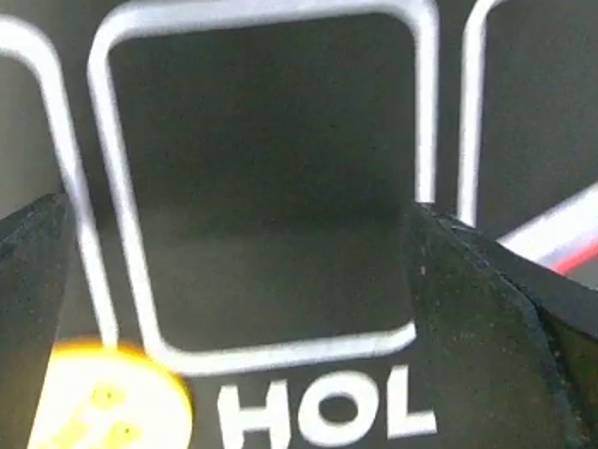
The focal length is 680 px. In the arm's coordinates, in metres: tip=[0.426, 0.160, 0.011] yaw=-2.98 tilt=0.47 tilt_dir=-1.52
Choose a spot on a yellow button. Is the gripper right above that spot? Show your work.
Yellow button: at (101, 443)
Spot straight below the gripper: (235, 204)
Offset right in the image ~ -0.036 m
Offset up in the image ~ -0.072 m
Image right, in the arm's axes = (cos(yaw), sin(yaw)) = (cos(-2.98), sin(-2.98)) = (-0.987, -0.161)
Image up, in the arm's axes = (-sin(yaw), cos(yaw)) = (0.161, -0.987)
Move = offset right * image right + offset up * image up = -0.036 * (-0.987, -0.161) + (-0.072) * (0.161, -0.987) = (0.024, 0.077) m
New position = tip + move = (0.426, 0.160) + (0.024, 0.077) = (0.450, 0.237) m
Distance to move = sqrt(0.024**2 + 0.077**2) = 0.081 m
Lined up (within 0.02 m)? 0.081 >= 0.02, so no
